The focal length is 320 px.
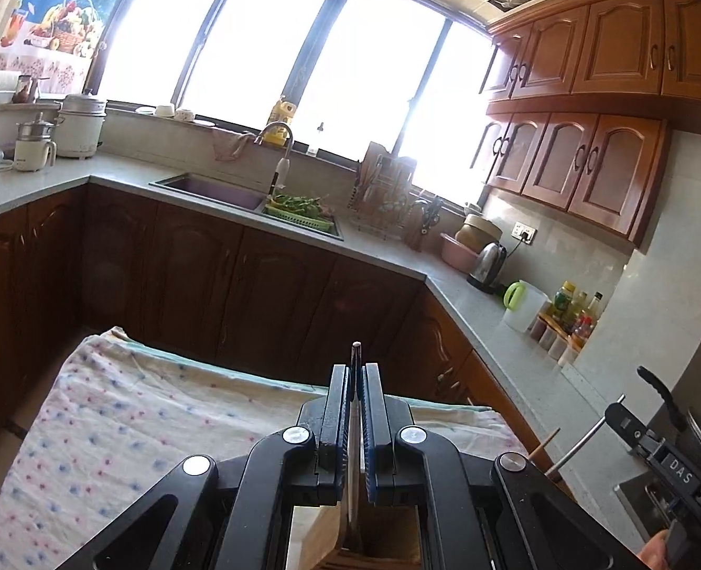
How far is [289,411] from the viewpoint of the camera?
439mm

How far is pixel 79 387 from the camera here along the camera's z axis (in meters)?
0.30

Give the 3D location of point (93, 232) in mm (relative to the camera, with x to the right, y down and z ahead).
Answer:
(-1045, -221, 997)

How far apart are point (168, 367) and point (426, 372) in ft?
2.78

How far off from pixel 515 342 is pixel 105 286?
1.59 metres

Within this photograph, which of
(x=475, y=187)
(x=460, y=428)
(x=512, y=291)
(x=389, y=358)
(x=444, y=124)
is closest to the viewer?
(x=460, y=428)

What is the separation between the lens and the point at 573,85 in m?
0.79

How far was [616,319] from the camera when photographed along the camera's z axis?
2.288 ft

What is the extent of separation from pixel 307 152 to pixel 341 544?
166.7 cm

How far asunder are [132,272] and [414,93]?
1.73 meters

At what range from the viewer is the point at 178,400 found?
374 mm

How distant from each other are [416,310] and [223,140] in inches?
48.35

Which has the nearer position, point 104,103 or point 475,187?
point 104,103

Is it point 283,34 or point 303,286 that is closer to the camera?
point 303,286

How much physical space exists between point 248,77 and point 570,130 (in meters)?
1.64

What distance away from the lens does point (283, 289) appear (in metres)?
1.22

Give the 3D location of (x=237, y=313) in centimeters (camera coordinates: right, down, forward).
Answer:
(-44.9, 11.4, 123.5)

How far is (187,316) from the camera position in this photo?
1208mm

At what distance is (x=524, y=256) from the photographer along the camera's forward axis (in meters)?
1.46

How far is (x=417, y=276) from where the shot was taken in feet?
4.10

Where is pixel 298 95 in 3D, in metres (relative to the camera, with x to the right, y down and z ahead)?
(-0.287, -1.050, 1.557)

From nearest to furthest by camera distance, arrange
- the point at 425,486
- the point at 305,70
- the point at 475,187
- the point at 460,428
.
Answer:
the point at 425,486, the point at 460,428, the point at 305,70, the point at 475,187

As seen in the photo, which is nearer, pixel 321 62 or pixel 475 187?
pixel 321 62
